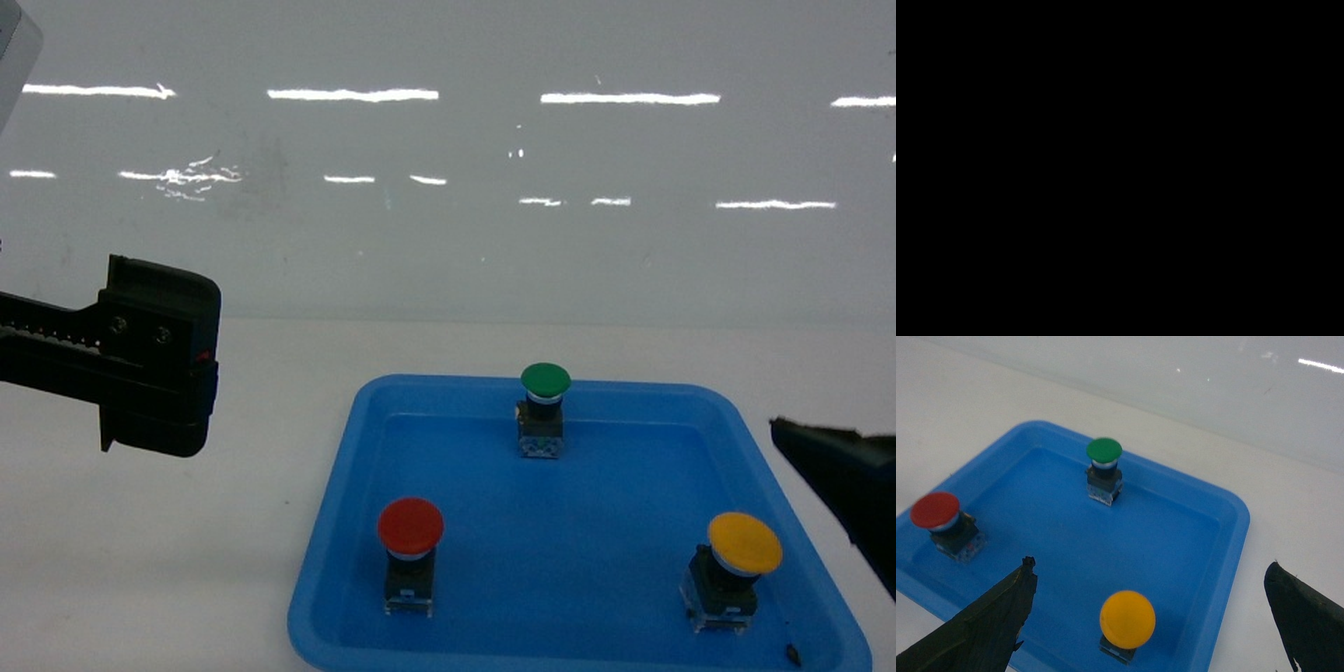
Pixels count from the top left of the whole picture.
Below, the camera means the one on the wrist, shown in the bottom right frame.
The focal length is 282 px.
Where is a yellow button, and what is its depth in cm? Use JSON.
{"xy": [1127, 619], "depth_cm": 18.8}
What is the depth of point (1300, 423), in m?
0.415
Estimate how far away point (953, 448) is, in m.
0.400
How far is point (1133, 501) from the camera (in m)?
0.347
